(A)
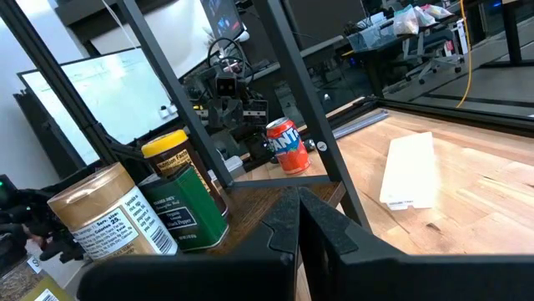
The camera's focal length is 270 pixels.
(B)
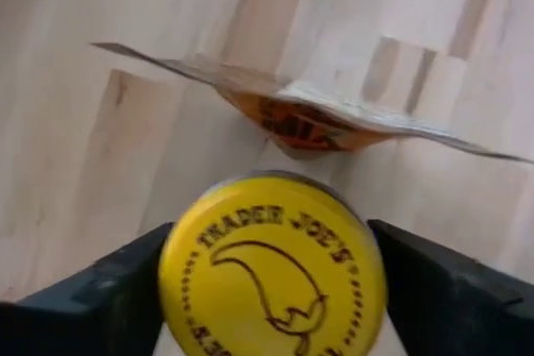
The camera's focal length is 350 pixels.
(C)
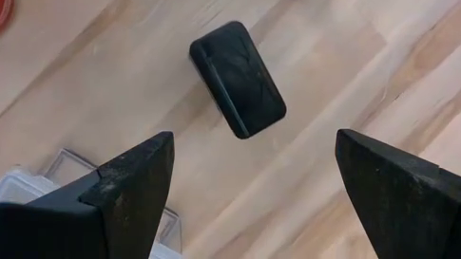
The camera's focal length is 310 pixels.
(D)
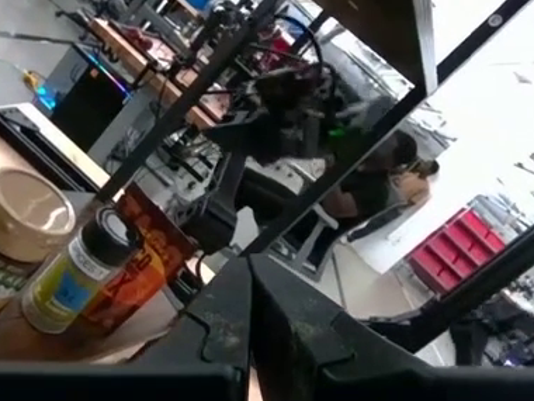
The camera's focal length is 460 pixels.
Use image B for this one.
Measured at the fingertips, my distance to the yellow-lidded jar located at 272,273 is 0.04 meters.
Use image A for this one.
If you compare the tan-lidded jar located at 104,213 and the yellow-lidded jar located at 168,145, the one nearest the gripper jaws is the tan-lidded jar.
